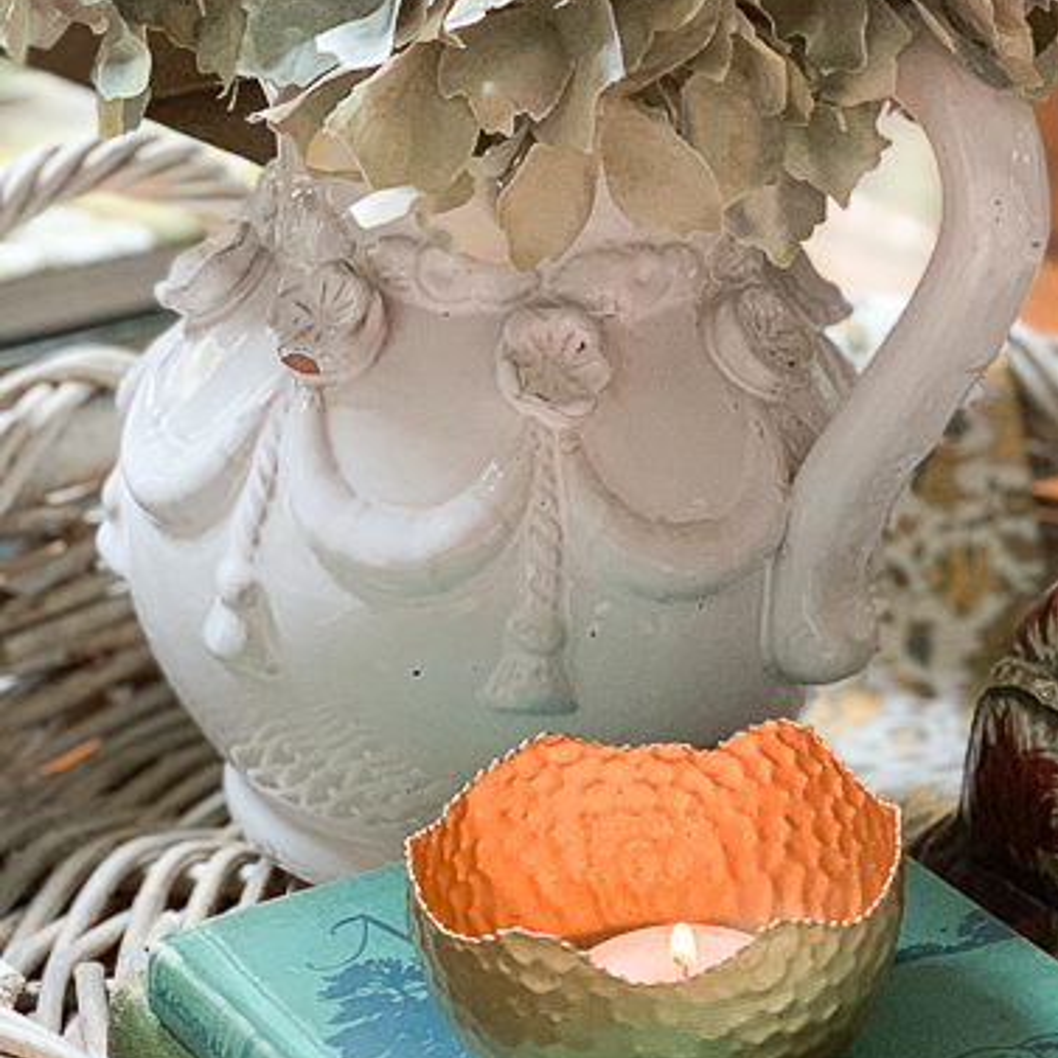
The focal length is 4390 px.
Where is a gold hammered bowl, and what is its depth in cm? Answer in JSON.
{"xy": [655, 871], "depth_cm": 91.4}
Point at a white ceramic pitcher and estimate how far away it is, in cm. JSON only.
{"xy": [531, 481], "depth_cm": 99.7}
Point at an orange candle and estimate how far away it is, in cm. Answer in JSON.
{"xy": [666, 952], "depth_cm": 90.5}
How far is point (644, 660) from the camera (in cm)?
101.1
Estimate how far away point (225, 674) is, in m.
1.030
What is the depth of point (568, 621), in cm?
100.1
